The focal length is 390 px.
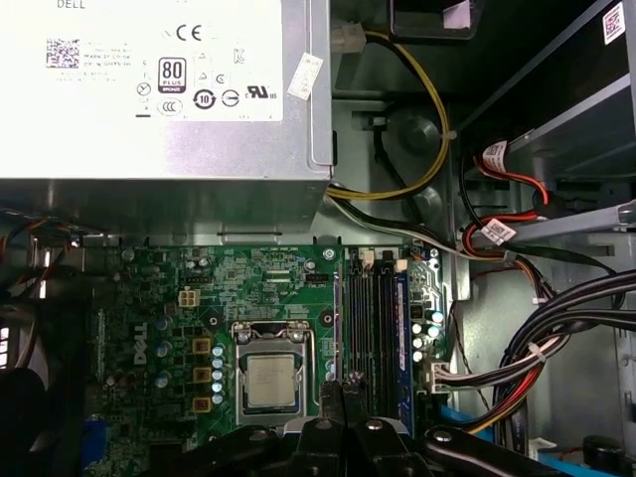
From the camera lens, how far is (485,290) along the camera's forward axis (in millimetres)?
288

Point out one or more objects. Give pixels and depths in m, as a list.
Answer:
- board (269,279): 0.262 m
- power supply (160,89): 0.125 m
- processor (270,382): 0.251 m

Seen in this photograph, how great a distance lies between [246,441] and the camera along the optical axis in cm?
10.6

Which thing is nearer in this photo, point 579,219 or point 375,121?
point 579,219

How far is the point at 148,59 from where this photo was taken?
4.93 inches

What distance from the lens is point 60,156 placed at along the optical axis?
0.395 ft

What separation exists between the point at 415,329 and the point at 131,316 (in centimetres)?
18.5

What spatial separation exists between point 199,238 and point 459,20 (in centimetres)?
19.6

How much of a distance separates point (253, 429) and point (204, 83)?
10.7 cm

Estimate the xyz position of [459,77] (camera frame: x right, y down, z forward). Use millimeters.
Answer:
(89, -105, 247)

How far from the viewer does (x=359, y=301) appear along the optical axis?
260mm

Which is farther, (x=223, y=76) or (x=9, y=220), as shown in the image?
(x=9, y=220)

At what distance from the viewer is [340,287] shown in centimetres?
26.5

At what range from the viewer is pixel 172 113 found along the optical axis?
12.4 cm

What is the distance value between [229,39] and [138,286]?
0.182 meters

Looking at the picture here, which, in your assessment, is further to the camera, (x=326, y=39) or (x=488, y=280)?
(x=488, y=280)

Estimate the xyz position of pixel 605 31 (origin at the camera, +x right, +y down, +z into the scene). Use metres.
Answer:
(0.113, -0.084, 0.154)

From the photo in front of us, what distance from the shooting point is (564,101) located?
0.178 m
